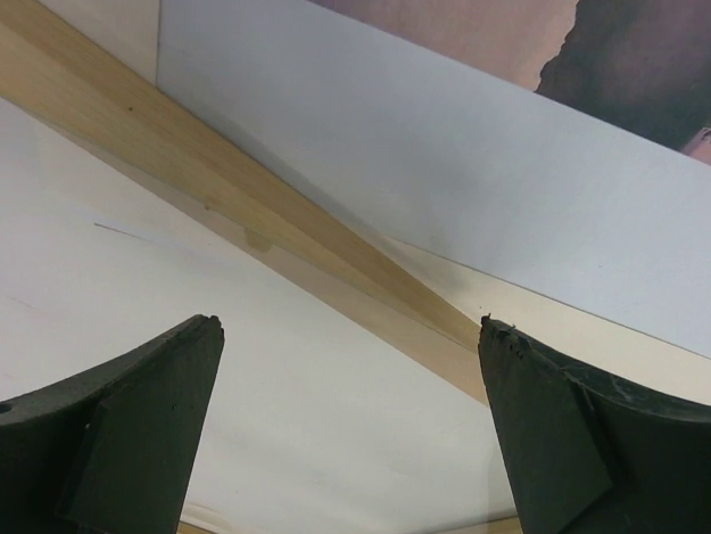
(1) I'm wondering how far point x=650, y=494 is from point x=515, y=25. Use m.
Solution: Just about 0.098 m.
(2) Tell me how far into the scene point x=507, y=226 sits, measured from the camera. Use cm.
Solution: Roughly 14.3 cm from the viewpoint.
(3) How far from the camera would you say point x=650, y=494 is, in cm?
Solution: Estimated at 6.4 cm.
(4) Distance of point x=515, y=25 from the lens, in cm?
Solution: I'd say 10.4 cm.
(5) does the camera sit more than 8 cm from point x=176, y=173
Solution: yes
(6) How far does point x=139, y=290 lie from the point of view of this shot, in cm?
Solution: Maybe 19.1 cm.
